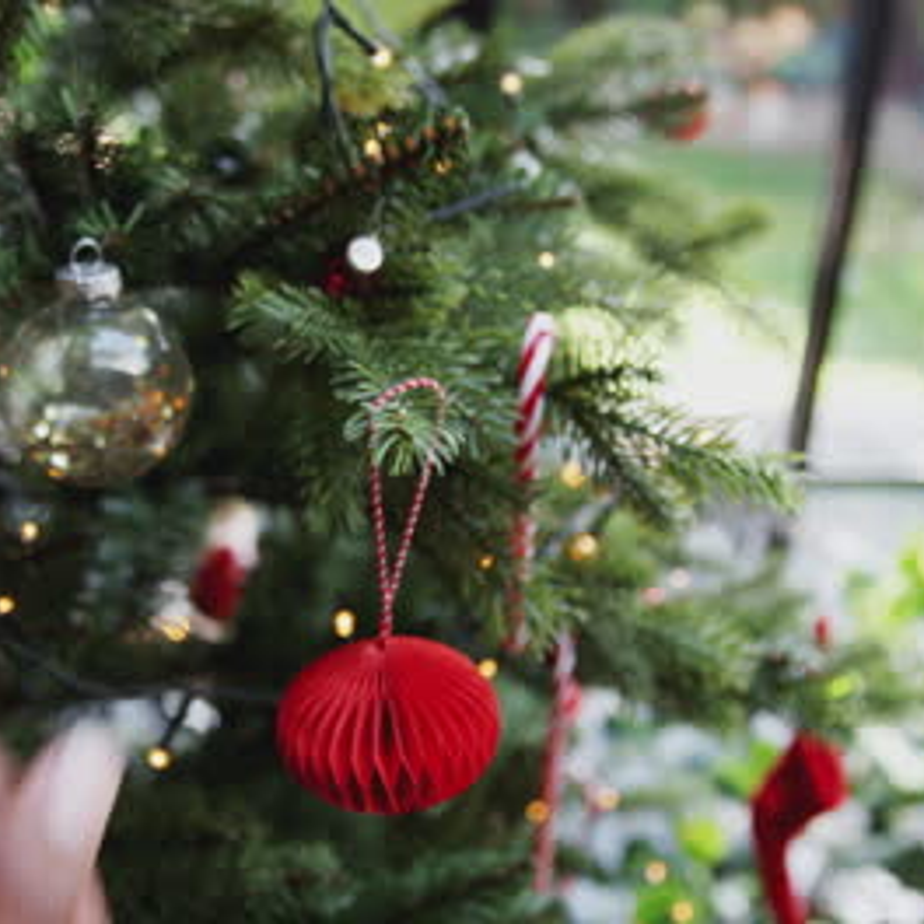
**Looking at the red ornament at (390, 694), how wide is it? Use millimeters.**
66 mm.

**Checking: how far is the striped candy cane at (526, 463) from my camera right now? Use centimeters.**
49.3 cm.

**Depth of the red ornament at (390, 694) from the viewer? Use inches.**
17.5 in.

